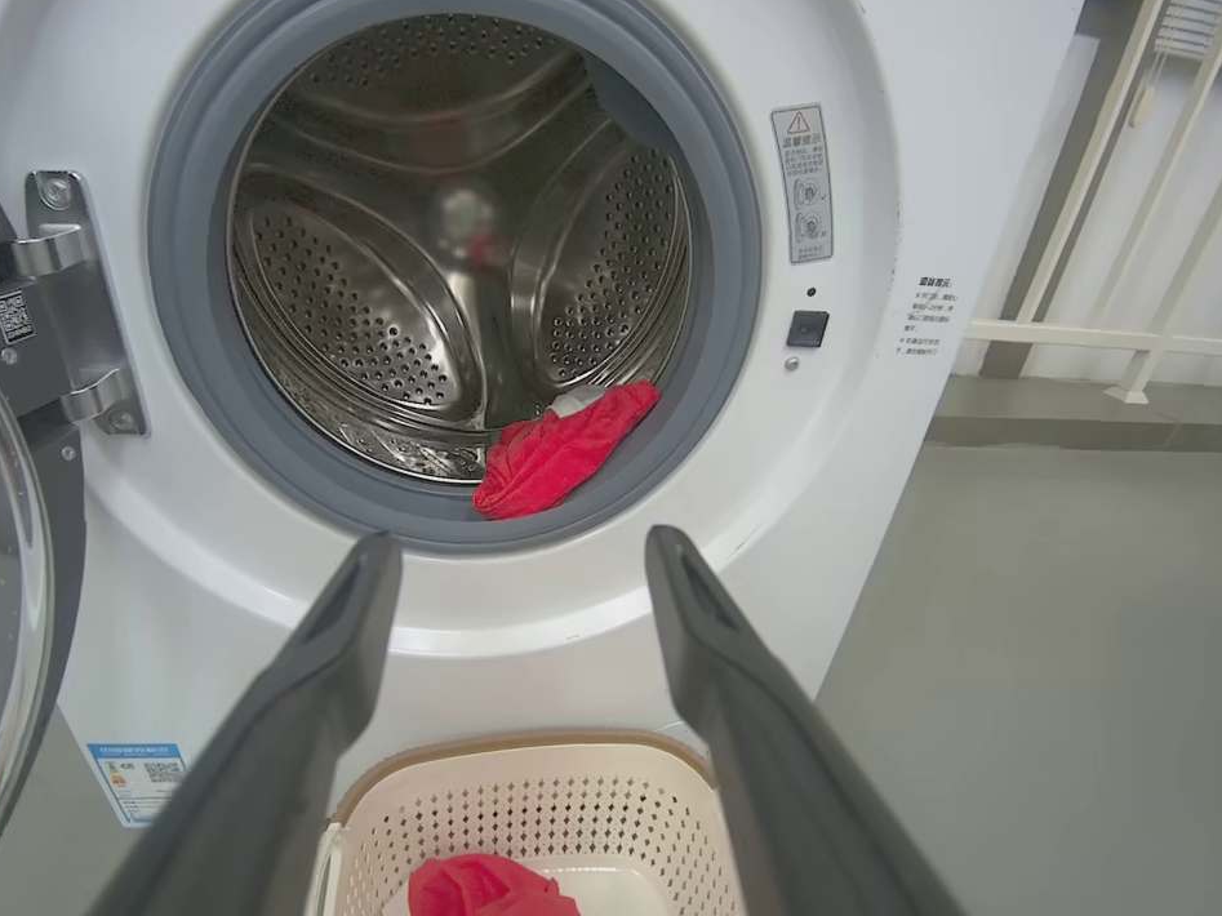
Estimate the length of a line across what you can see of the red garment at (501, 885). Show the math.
Real size ≈ 12.0 cm
Opposite edges: (409, 885), (556, 885)
Size in the image = 556 − 409 = 147 px
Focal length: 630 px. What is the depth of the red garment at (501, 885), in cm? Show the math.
Distance from the camera = focal length × real size / size in the image = 630 × 12.0 / 147 = 51.4 cm
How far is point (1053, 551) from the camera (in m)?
1.05
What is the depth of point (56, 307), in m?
0.31
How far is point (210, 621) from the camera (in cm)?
42.5
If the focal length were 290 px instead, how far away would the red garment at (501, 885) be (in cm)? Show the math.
Distance from the camera = focal length × real size / size in the image = 290 × 12.0 / 147 = 23.7 cm
